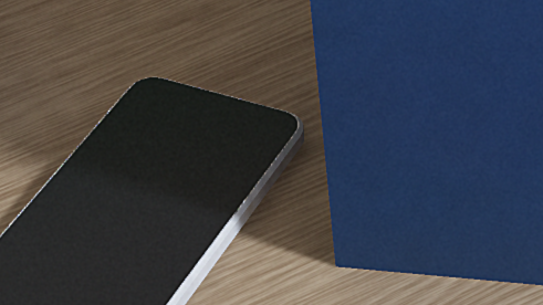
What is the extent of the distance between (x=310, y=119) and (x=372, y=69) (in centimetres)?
12.4

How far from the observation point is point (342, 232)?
53.2 cm

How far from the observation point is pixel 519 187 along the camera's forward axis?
50.1 centimetres

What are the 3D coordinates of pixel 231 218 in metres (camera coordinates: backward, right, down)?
(-0.555, -0.014, 0.023)

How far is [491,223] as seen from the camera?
514 millimetres

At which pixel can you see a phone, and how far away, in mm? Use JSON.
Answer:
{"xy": [110, 249], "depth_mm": 549}

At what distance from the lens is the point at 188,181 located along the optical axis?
0.571 meters

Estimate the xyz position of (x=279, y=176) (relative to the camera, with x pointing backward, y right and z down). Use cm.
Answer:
(-57.9, 0.3, 0.9)

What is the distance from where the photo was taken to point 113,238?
0.553m

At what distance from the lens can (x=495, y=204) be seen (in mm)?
508

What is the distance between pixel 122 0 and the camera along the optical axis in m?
0.674

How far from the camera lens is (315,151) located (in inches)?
23.20

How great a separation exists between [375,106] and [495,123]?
37 millimetres
